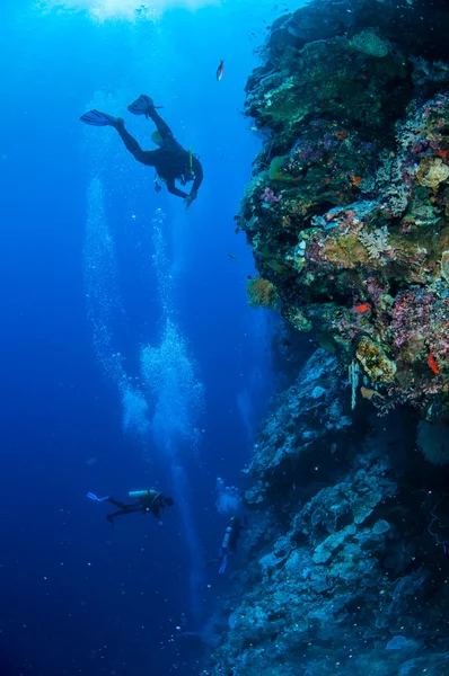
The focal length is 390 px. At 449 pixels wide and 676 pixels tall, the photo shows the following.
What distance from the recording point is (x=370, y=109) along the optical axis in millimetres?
4363

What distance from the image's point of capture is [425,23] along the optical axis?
420 centimetres

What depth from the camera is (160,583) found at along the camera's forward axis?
29.2m

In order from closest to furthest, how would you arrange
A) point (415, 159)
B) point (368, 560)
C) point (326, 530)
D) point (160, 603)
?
point (415, 159) → point (368, 560) → point (326, 530) → point (160, 603)

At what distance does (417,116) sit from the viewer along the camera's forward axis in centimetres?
328

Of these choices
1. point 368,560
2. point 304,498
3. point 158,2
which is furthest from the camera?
point 158,2

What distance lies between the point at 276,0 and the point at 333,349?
1898 inches

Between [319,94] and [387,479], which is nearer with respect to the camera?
[319,94]

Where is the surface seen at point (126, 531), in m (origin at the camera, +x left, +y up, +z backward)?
(8.84, -17.53, -35.12)

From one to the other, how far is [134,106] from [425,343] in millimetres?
8218

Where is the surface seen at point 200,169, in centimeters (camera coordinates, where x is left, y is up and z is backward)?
(57, 393, -904)

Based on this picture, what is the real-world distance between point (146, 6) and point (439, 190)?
1959 inches

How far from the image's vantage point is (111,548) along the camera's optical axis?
3553cm

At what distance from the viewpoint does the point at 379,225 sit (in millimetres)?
3285

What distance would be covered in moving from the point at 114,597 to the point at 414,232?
117 feet

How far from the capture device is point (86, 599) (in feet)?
101

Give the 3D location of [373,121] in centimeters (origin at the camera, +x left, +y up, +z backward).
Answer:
(-168, 244, -435)

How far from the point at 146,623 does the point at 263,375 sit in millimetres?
33093

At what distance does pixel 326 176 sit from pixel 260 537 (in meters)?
13.4

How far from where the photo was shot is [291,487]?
10711 mm

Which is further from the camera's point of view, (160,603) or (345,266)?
(160,603)

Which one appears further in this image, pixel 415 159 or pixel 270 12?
pixel 270 12

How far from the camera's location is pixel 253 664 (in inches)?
296
